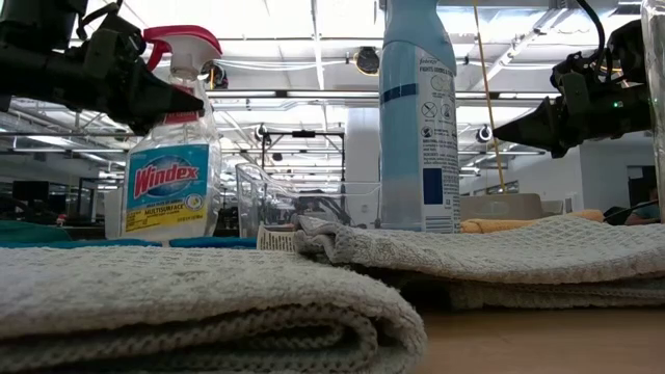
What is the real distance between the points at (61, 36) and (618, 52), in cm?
67.9
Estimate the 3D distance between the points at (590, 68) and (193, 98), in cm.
48.8
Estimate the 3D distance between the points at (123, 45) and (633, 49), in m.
0.585
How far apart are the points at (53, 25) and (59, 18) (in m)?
0.012
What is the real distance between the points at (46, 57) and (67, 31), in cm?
4.7
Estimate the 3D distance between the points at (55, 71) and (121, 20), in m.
0.089
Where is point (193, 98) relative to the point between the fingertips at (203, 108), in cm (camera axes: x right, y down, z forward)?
-0.4, -0.8, -1.9
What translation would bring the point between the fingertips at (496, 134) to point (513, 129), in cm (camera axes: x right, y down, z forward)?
1.5, -0.4, -2.0
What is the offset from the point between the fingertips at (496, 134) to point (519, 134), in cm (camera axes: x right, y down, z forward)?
1.9, 0.4, -2.5
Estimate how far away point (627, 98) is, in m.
0.409
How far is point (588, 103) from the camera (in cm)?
37.0
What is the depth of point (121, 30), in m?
0.382
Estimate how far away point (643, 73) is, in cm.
41.7
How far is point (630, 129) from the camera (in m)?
0.418
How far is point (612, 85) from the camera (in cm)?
42.2
